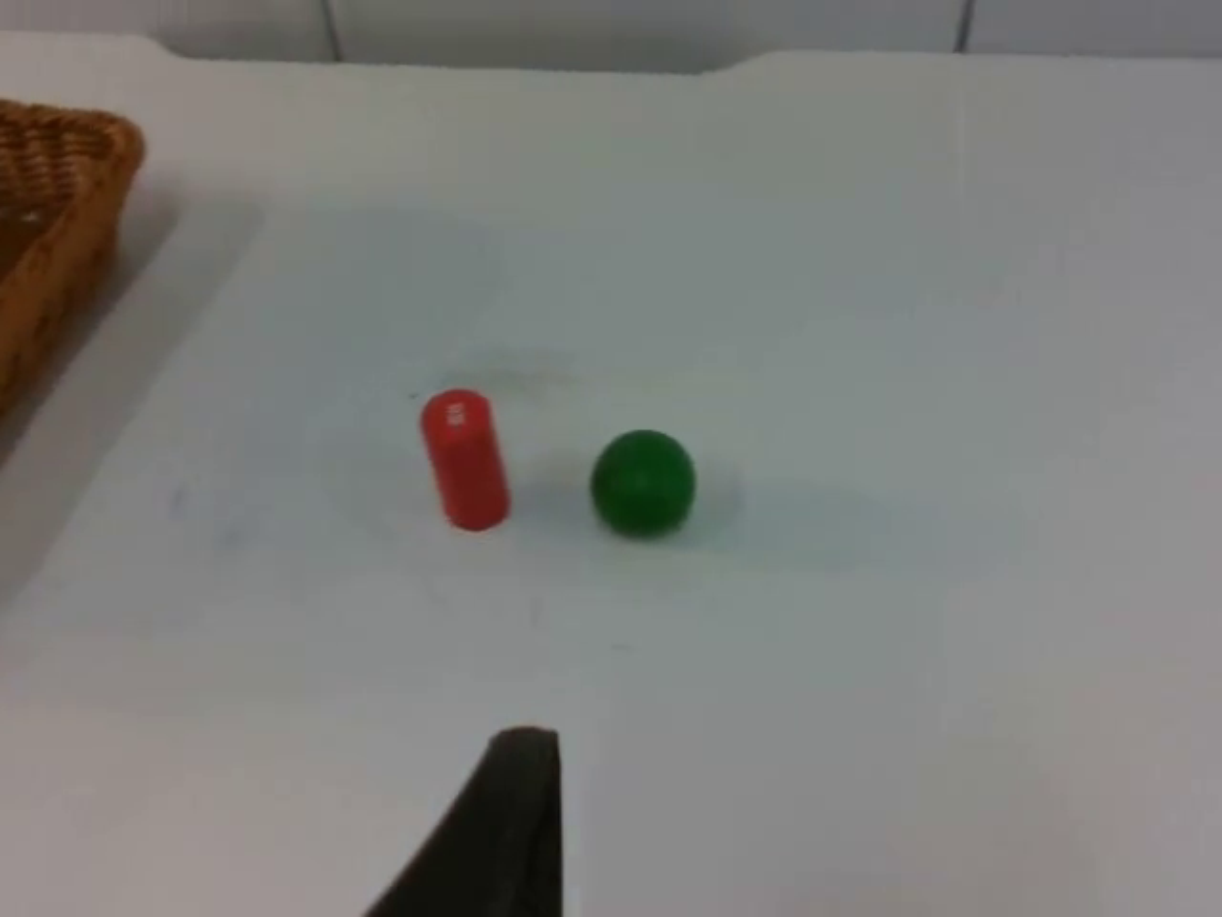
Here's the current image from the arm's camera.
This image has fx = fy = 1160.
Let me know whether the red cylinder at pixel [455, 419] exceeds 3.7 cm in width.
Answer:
No
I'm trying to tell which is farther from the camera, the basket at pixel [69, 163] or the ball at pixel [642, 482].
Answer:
The basket
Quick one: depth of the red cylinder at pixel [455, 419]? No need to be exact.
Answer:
45 cm
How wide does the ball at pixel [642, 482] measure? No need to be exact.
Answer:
4 cm
